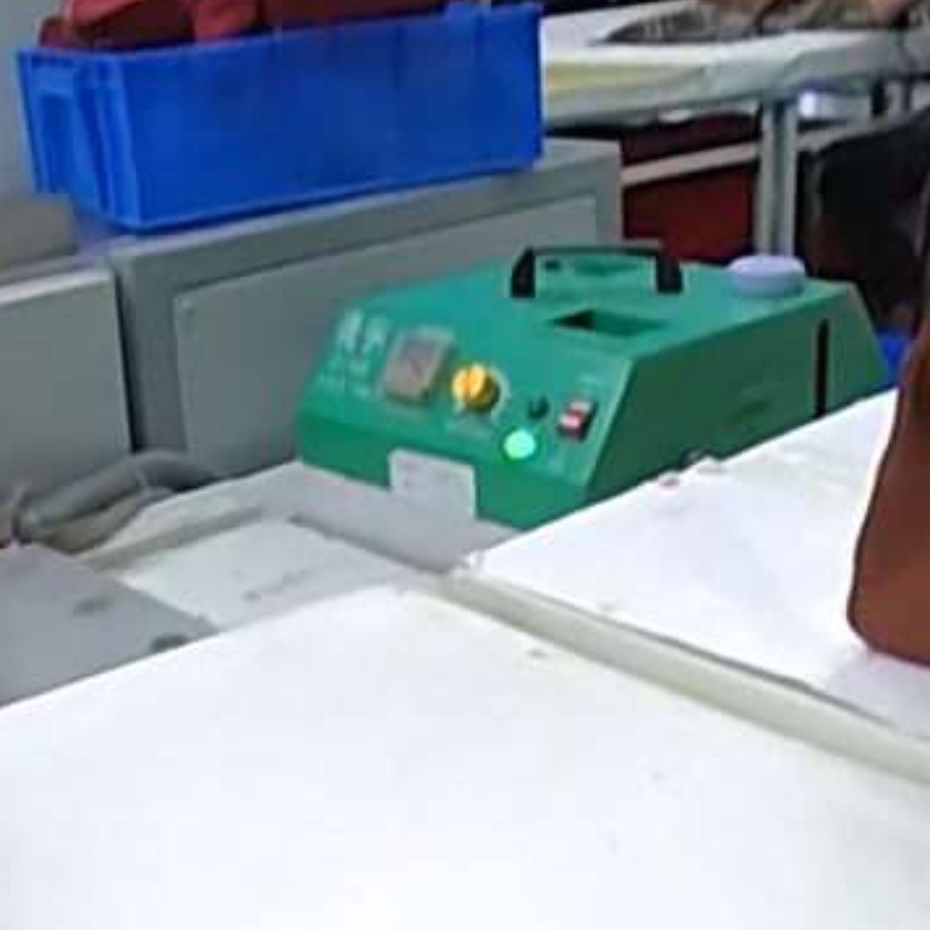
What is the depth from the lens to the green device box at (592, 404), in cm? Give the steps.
Edges: (295, 453), (855, 291)
Actual span across the line of sight ~ 46.0 cm
Apparent span = sqrt((855 - 295)**2 + (453 - 291)**2) = 583 px
Focal length ~ 1680 px
Depth = focal length * actual span / apparent span = 1680 * 46.0 / 583 = 132.6 cm
